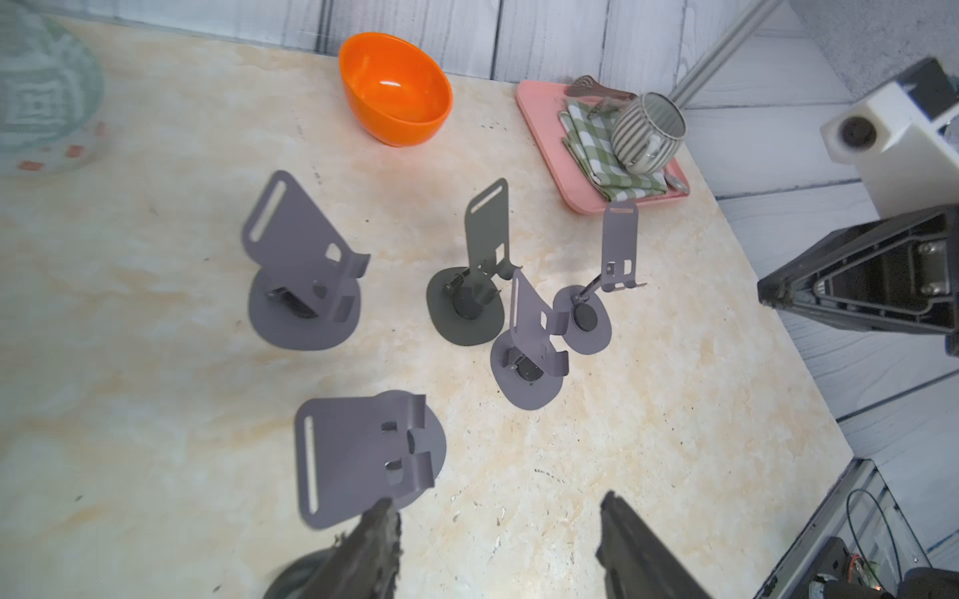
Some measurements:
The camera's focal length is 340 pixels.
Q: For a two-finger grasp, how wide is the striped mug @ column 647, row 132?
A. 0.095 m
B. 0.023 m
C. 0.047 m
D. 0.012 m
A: A.
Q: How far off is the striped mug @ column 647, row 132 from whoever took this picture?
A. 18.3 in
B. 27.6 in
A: A.
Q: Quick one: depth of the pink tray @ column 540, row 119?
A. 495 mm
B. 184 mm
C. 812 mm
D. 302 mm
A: A.
